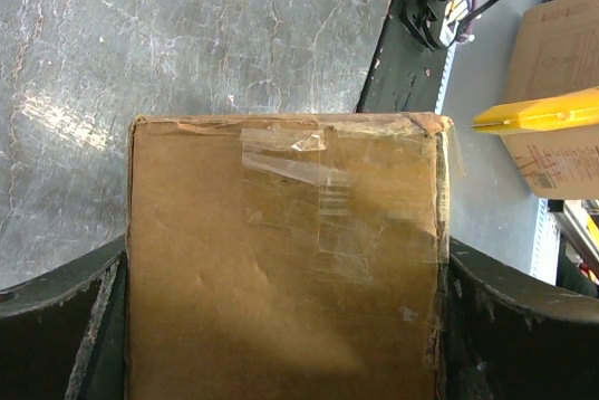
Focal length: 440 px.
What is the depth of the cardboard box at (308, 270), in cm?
9.4
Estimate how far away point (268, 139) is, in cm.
9.5
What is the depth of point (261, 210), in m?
0.09
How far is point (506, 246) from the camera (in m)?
0.63
